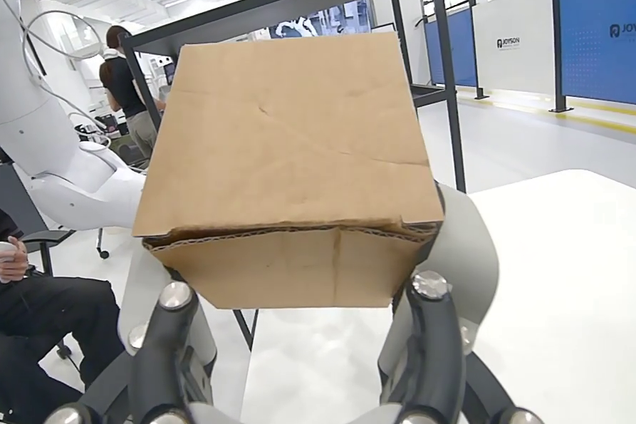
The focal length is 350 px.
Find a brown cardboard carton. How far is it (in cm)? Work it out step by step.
Position in the image: (289, 183)
Edges: (148, 173), (429, 169)
Span in the image = √((429 - 148)² + (173 - 169)²) = 281 px
Actual span ≈ 7.9 cm
Distance from the camera = focal length × actual span / span in the image = 350 × 7.9 / 281 = 9.8 cm
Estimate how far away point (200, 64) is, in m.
0.117
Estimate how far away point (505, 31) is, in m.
3.085
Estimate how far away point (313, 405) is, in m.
0.329
